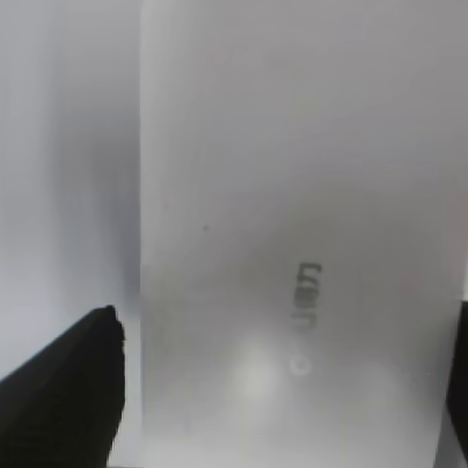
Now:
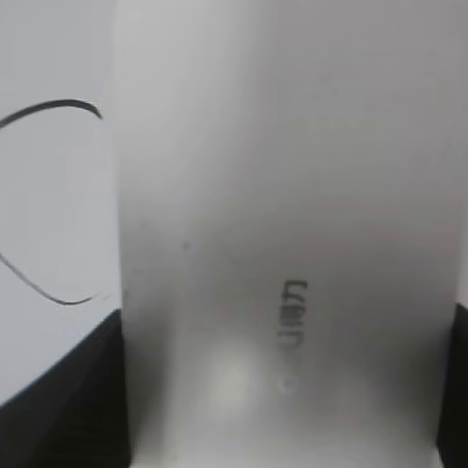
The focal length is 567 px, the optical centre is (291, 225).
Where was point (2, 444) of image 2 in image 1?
on the gripper
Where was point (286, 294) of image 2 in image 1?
moved
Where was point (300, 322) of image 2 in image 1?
moved
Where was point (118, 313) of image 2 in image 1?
on the gripper
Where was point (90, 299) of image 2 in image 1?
out of view
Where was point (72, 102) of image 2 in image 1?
out of view
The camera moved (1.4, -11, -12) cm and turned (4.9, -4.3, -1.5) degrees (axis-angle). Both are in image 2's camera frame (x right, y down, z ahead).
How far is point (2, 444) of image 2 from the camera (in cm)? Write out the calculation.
In image 1: it moves with the camera, so can't triangulate
Depth by eye ≈ 7.1 cm
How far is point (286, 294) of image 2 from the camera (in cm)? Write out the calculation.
In image 1: it moved, so can't triangulate
Depth by eye ≈ 11.4 cm
